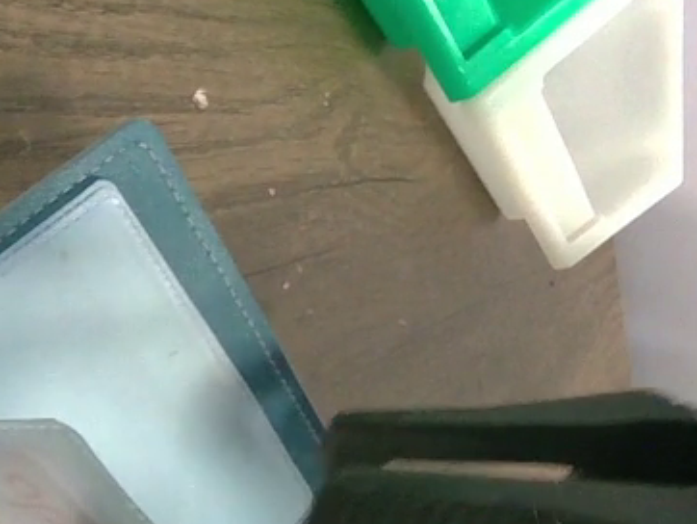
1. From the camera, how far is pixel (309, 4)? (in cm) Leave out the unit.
24.9
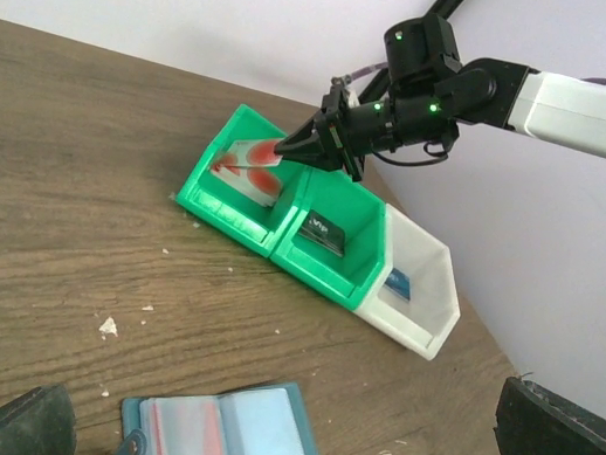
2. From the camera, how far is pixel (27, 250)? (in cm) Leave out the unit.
37.6
